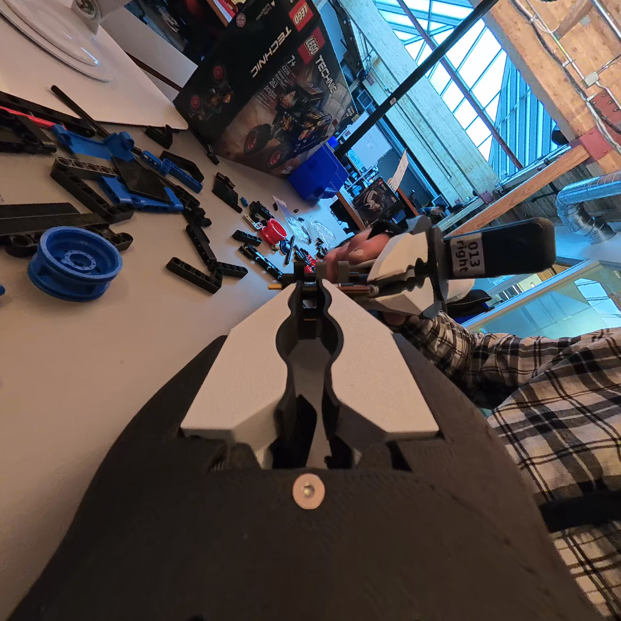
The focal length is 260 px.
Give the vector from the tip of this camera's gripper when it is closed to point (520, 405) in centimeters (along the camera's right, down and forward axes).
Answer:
(23.7, 12.2, 14.3)

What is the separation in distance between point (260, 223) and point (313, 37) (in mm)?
208

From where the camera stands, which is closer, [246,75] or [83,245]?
[83,245]

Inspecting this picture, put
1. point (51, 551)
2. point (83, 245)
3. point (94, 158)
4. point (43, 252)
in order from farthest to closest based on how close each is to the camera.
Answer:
point (94, 158), point (83, 245), point (43, 252), point (51, 551)

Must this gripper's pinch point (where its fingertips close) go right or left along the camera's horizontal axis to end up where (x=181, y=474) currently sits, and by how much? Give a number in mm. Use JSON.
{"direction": "left", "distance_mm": 28}

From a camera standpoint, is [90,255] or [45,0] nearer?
[90,255]

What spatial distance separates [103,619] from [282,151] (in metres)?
0.530

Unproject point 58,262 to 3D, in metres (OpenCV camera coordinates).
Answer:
(-0.109, -0.021, 0.112)

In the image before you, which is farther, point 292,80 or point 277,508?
point 292,80

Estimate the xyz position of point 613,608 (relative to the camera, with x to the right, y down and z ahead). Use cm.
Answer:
(19.1, 18.8, 16.4)

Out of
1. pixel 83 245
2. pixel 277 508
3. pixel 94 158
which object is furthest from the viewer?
pixel 94 158

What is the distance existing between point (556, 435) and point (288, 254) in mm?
343

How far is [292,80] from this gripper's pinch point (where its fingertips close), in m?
0.324

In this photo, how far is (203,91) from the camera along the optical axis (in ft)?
1.044

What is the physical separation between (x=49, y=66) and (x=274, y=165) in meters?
0.327

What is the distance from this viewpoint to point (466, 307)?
161.8 cm

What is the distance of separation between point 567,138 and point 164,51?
4.661 m

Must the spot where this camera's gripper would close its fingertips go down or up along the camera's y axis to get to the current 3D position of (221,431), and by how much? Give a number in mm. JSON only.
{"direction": "down", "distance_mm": 45}

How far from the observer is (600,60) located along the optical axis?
9.171ft

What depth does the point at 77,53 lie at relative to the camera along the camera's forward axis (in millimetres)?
221

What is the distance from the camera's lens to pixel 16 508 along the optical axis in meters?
0.082

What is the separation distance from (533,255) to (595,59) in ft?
15.430

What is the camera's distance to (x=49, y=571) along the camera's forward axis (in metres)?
0.043

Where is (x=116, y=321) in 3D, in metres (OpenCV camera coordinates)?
(-0.102, 0.006, 0.138)

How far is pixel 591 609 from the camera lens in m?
0.040

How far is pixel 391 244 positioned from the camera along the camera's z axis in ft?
0.613

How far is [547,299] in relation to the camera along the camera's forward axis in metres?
3.988
